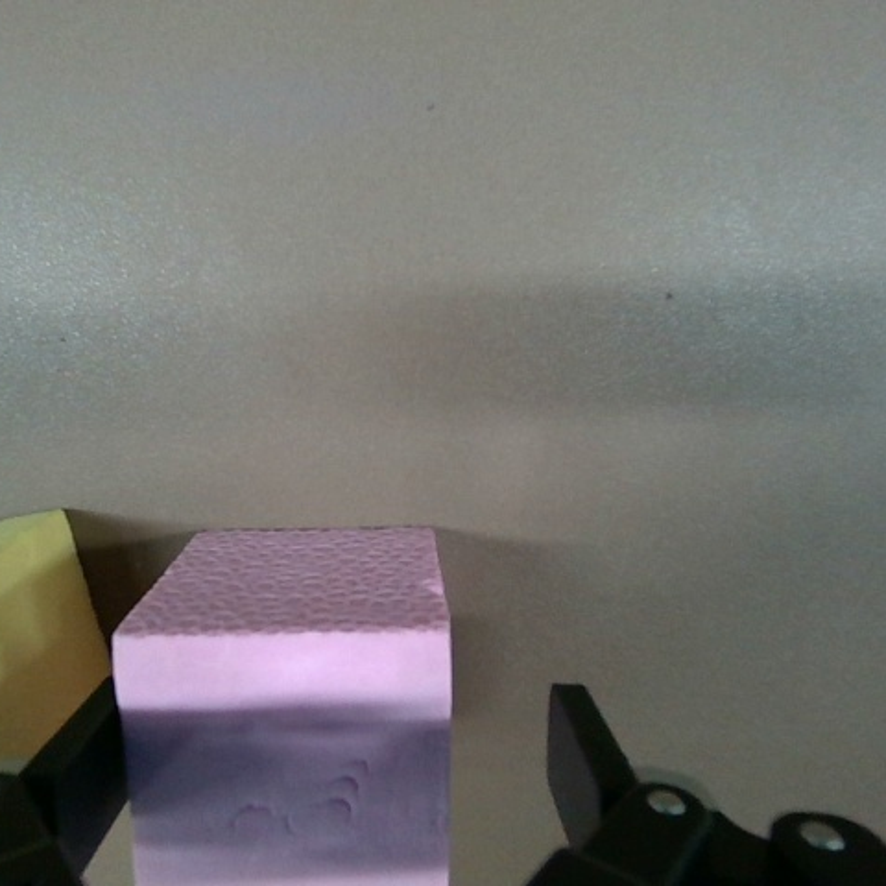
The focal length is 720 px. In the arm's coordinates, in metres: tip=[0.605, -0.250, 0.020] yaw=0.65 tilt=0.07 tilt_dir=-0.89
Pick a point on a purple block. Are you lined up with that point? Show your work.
Purple block: at (285, 656)
Going straight down, the gripper lands at: (346, 721)
Offset right in the picture ≈ -0.007 m
Offset up in the picture ≈ 0.032 m
Picture right, in the arm's axes = (cos(yaw), sin(yaw)) = (cos(0.65), sin(0.65)) = (0.796, 0.605)
Picture up, in the arm's axes = (-sin(yaw), cos(yaw)) = (-0.605, 0.796)
Move = offset right × picture right + offset up × picture up = -0.007 × (0.796, 0.605) + 0.032 × (-0.605, 0.796) = (-0.025, 0.021) m
Target = tip + move = (0.605, -0.250) + (-0.025, 0.021) = (0.580, -0.229) m
Length of the move = √((-0.025)² + 0.021²) = 0.033 m
Lined up (within 0.02 m)? 0.033 ≥ 0.02, so no
